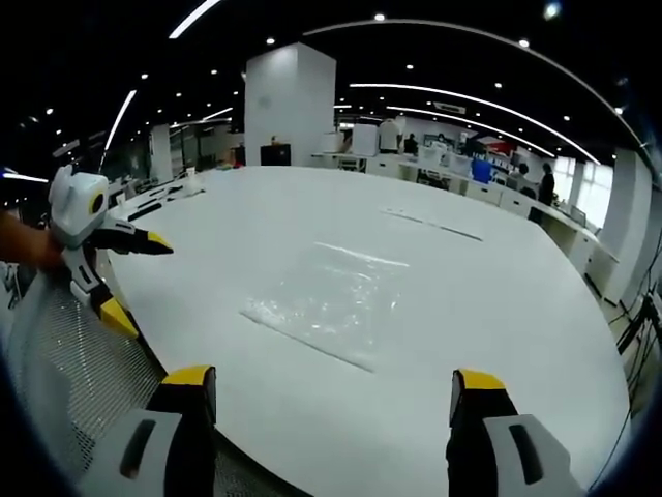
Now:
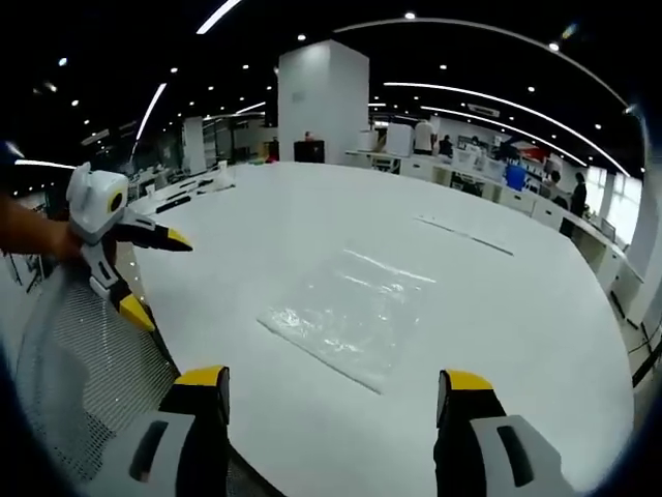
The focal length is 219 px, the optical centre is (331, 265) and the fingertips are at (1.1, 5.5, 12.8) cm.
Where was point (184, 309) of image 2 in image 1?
[165, 310]
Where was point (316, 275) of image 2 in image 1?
[292, 269]
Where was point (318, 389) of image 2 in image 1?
[307, 373]
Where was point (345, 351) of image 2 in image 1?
[329, 335]
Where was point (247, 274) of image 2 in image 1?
[226, 272]
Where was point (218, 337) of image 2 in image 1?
[203, 332]
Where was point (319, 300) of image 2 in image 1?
[298, 290]
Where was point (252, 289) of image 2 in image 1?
[232, 284]
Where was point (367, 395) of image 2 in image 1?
[357, 373]
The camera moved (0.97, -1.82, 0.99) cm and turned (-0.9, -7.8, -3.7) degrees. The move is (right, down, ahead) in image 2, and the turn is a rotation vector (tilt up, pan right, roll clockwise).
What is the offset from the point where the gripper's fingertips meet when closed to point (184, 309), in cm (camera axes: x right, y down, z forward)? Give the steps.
Match in image 1: (165, 310)
Lens distortion: too large to triangulate
Depth ≈ 25.7 cm
Right of the camera ≈ -21.0 cm
Down from the camera ≈ 6.3 cm
Offset = (right, down, depth) - fingertips = (-21.0, 6.3, 25.7) - (1.1, 5.5, 12.8) = (-22.1, 0.8, 12.9) cm
Between the fingers? no
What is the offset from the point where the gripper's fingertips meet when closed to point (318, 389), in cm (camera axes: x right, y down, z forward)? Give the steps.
Match in image 1: (307, 373)
Lens distortion: too large to triangulate
Depth ≈ 18.0 cm
Right of the camera ≈ -1.3 cm
Down from the camera ≈ 11.6 cm
Offset = (right, down, depth) - fingertips = (-1.3, 11.6, 18.0) - (1.1, 5.5, 12.8) = (-2.4, 6.1, 5.2) cm
Between the fingers? no
